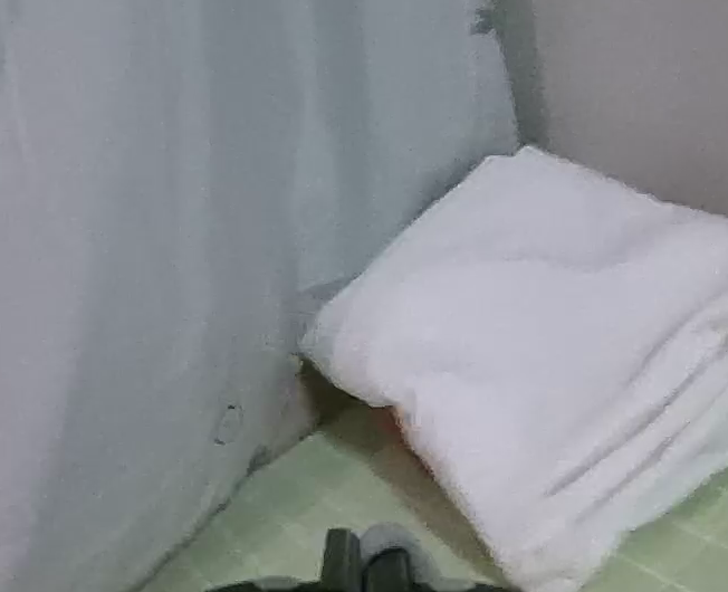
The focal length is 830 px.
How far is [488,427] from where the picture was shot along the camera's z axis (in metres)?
0.473

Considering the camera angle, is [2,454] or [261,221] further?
[261,221]

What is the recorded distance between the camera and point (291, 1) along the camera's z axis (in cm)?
57.4

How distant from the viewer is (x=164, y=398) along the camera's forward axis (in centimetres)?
52.8

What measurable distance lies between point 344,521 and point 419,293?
0.544 feet

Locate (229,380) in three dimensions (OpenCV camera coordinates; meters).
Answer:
(-0.093, 0.058, 0.570)

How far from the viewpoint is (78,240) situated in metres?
0.486

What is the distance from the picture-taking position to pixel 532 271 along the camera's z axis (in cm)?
54.1

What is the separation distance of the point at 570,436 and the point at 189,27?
34.9 cm

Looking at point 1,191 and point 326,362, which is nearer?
point 1,191

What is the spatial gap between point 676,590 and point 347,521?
0.240m

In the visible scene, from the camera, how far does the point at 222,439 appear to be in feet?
1.886

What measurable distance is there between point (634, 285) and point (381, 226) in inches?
8.70

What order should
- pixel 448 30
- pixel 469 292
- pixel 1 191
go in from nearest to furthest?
pixel 1 191 < pixel 469 292 < pixel 448 30

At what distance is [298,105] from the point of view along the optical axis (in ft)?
1.941

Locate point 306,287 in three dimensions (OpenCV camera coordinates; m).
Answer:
(-0.043, -0.006, 0.623)

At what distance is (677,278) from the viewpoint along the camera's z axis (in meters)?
0.489

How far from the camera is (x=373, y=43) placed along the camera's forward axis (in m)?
0.613

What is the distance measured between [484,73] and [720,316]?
0.965ft

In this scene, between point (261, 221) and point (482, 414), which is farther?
point (261, 221)

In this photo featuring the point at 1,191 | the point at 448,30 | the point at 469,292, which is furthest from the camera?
the point at 448,30

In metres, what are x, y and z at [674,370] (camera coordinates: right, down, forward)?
(0.175, 0.041, 0.449)

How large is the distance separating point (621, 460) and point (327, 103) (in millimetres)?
332
